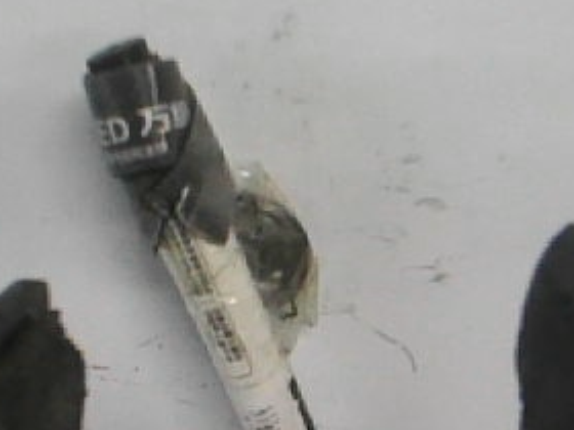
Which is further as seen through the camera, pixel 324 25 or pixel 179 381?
pixel 179 381

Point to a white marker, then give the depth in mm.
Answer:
(224, 312), 211 mm

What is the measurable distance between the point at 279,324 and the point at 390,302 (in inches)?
1.06

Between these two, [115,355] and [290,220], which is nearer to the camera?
[290,220]

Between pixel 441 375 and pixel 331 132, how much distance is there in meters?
0.07

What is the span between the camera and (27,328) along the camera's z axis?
0.349ft

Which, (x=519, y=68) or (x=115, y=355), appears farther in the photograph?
(x=115, y=355)

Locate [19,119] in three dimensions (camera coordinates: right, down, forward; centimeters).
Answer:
(-6.0, -2.1, 22.4)

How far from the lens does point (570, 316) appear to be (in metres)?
0.11

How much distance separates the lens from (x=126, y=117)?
0.624ft

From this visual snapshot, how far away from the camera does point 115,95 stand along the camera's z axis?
189 mm

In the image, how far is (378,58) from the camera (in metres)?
0.21

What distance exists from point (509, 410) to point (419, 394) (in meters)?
0.02

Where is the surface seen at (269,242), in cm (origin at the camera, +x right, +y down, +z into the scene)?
(-0.4, 0.6, 21.9)

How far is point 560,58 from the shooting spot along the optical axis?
20.8cm

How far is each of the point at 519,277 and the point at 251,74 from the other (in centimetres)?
7.7

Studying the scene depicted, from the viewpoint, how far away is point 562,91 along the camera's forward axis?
0.21 m

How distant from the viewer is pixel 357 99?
21.5 centimetres
